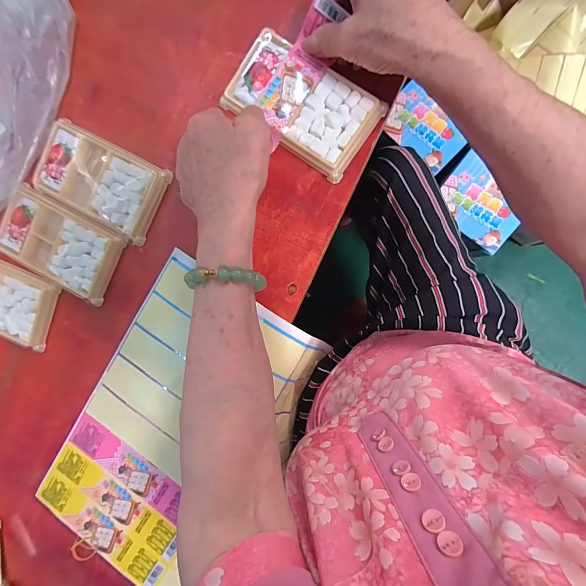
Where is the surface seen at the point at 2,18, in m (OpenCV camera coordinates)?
(-0.290, -0.273, 0.322)

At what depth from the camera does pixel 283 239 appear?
0.296 metres

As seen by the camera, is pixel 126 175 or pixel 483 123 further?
pixel 126 175

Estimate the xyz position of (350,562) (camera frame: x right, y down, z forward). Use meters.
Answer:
(0.035, 0.162, 0.173)

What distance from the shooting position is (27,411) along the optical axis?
1.136ft

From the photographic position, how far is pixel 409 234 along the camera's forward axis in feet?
1.517

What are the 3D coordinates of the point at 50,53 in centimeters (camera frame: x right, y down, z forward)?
(-23.9, -23.6, 31.7)

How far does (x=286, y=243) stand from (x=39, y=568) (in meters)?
0.500

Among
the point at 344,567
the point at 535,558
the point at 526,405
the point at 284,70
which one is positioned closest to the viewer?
the point at 535,558

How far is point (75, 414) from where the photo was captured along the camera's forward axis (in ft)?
1.102

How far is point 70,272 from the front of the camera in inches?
12.73

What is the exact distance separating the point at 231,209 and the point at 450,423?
22.1cm

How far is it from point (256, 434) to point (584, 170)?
27.9 centimetres

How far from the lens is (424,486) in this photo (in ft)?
0.624

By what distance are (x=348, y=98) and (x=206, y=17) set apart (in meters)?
0.170

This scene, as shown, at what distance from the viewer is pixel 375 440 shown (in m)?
0.241

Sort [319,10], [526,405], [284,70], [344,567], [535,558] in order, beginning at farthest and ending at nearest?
[284,70] > [319,10] > [526,405] > [344,567] > [535,558]

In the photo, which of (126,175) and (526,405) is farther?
(126,175)

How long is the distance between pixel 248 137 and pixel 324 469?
262 mm

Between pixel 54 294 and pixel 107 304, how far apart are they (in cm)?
6.1

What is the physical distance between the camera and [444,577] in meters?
0.146

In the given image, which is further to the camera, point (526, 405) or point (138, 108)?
point (138, 108)

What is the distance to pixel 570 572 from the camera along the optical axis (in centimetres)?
12.5
